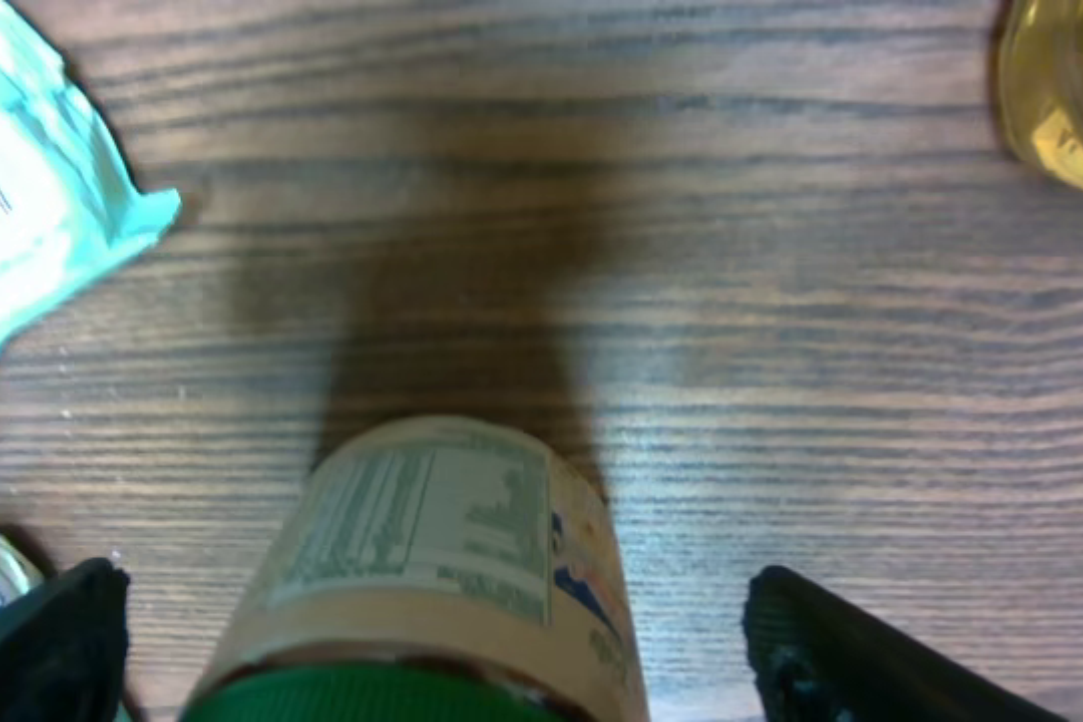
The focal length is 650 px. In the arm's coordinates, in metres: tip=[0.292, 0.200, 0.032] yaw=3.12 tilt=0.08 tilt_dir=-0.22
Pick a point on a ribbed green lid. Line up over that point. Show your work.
Ribbed green lid: at (331, 692)
Where the gripper would land: (470, 452)
Gap right in the picture ≈ -0.009 m
Gap up in the picture ≈ 0.011 m, after correcting for the viewing angle (in raw pixels, the point is below the landing spot)
Picture right, in the arm's axes = (cos(yaw), sin(yaw)) = (cos(3.12), sin(3.12)) = (-1.000, 0.022)
Picture up, in the arm's axes = (-sin(yaw), cos(yaw)) = (-0.022, -1.000)
Move = gap right × picture right + gap up × picture up = -0.009 × (-1.000, 0.022) + 0.011 × (-0.022, -1.000) = (0.009, -0.011) m
Target = tip + move = (0.292, 0.200) + (0.009, -0.011) = (0.301, 0.189) m
Distance to move = √(0.009² + (-0.011)²) = 0.014 m
Lined up before the move (within 0.02 m)? 0.014 < 0.02, so yes
